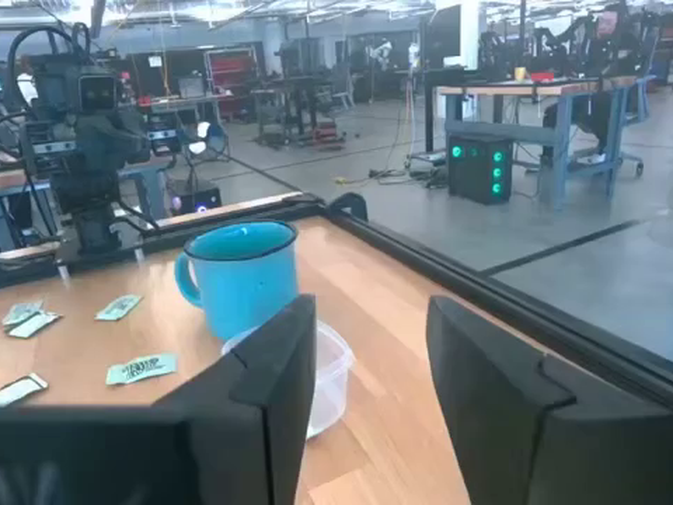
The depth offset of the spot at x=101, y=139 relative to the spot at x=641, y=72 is -283 centimeters.
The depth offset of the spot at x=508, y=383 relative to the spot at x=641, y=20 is -326 centimeters.
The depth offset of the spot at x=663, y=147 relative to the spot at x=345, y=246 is 373 centimeters.
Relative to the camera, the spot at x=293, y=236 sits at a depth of 44 centimeters.
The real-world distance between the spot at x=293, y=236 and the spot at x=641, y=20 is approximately 403 centimeters.
